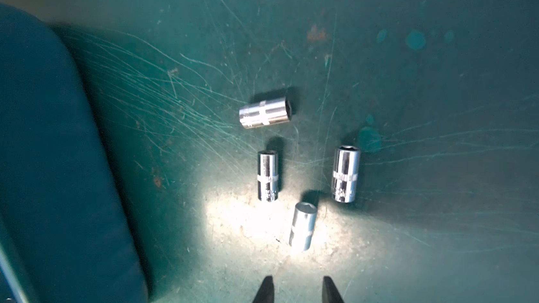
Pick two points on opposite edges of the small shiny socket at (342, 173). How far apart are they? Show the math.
Actual size ≈ 1.2 cm
Edges: (332, 172), (357, 175)
Size in pixels = √((357 - 332)² + (175 - 172)²) = 25 px
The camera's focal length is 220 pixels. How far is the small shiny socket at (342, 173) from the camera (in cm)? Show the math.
Distance from the camera = focal length · actual size / size in pixels = 220 · 1.2 / 25 = 10.6 cm
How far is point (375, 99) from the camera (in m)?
0.11
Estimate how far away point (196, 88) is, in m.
0.13
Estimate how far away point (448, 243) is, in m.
0.12
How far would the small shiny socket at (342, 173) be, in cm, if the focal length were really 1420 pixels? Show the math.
Distance from the camera = focal length · actual size / size in pixels = 1420 · 1.2 / 25 = 68.2 cm
